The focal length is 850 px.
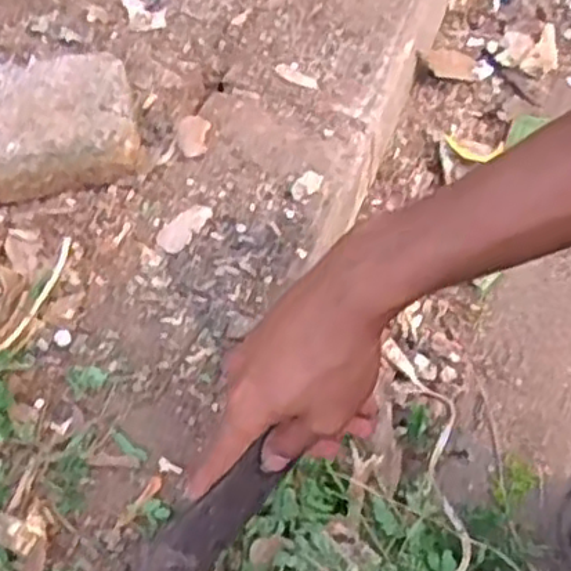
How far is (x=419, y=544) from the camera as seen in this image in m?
0.63

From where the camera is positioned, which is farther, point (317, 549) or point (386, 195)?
point (386, 195)

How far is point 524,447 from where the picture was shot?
0.68 m

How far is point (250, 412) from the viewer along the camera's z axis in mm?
431

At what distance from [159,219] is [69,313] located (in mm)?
106

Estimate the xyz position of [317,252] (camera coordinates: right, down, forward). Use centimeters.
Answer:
(2.5, -2.6, 66.7)

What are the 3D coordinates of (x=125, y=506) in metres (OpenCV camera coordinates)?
(-0.105, 0.145, 0.555)

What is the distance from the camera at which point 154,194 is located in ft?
2.28

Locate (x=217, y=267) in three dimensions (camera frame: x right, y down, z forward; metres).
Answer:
(-0.052, -0.014, 0.650)

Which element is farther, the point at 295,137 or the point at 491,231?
the point at 295,137

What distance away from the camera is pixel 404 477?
0.66 m

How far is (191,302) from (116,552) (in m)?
0.19

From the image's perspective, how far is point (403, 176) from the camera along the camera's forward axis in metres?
0.81

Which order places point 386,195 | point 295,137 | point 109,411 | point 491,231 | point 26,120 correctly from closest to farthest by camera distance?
point 491,231 < point 109,411 < point 26,120 < point 295,137 < point 386,195

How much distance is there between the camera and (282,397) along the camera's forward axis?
42.2 cm

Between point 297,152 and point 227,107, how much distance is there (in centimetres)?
8.3

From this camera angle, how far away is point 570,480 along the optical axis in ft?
2.17

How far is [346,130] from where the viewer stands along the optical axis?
727 millimetres

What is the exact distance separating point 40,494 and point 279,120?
14.47 inches

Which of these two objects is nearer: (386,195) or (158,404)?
(158,404)

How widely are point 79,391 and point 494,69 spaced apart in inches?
22.58

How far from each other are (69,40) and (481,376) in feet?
1.62

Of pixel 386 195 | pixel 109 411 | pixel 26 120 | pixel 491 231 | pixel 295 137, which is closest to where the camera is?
pixel 491 231
